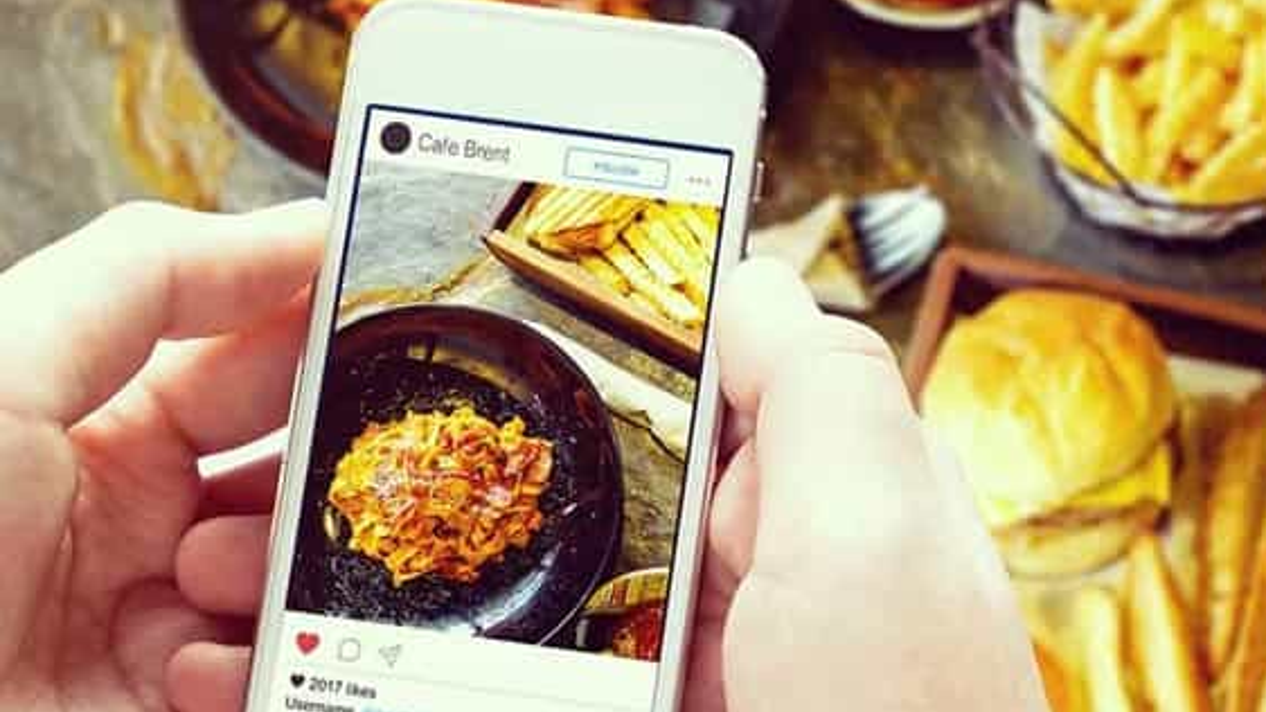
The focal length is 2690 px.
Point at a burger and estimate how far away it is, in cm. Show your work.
Pixel: (1057, 426)
Edges: (1019, 291), (1100, 566)
Size in pixels = sqrt((1100 - 1019)**2 + (566 - 291)**2) = 287 px
True size ~ 10.4 cm
Depth = focal length * true size / size in pixels = 2690 * 10.4 / 287 = 97.5 cm
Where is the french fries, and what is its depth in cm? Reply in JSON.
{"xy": [1215, 70], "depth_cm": 99.5}
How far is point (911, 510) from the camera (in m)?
0.70
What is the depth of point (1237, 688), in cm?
95.1
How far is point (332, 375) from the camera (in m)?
0.75
